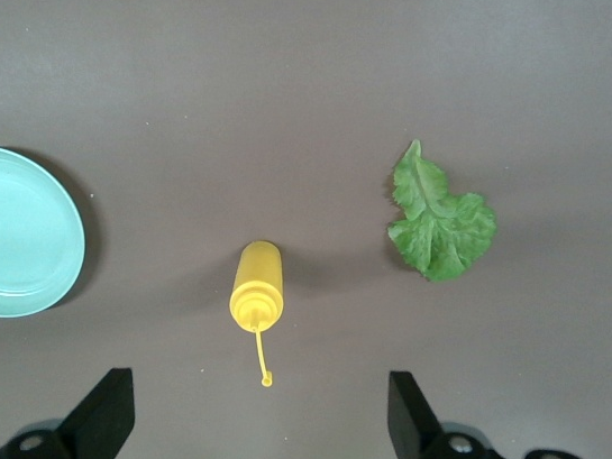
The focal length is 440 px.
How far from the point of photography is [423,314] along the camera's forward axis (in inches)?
21.91

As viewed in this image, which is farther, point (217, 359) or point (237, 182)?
point (217, 359)

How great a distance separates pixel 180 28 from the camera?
44.7 cm

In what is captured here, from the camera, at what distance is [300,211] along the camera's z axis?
1.672 ft

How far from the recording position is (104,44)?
446 millimetres

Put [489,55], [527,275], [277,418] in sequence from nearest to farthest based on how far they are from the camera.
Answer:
[489,55] < [527,275] < [277,418]

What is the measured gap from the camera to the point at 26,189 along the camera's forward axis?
0.475m

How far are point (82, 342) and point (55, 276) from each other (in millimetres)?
96

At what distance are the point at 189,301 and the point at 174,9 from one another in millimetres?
330

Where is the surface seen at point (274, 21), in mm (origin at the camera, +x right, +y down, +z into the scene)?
(-33, -219, 452)

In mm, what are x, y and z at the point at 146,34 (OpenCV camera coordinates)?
(-168, -206, 446)

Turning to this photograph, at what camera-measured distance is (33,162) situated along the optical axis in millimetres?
450

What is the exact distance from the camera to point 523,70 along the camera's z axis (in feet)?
1.580

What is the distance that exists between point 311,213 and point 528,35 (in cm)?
30.7

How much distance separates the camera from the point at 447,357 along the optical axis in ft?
1.888

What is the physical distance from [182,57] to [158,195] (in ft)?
0.506

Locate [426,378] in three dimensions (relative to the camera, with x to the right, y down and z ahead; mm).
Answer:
(159, 198, 583)

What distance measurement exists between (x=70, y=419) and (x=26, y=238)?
1.506ft

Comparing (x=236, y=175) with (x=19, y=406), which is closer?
(x=236, y=175)

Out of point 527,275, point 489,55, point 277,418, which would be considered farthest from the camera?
point 277,418

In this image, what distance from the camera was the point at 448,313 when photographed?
21.98 inches

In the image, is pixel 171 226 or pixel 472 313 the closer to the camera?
pixel 171 226

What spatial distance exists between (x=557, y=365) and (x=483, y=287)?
0.532 feet
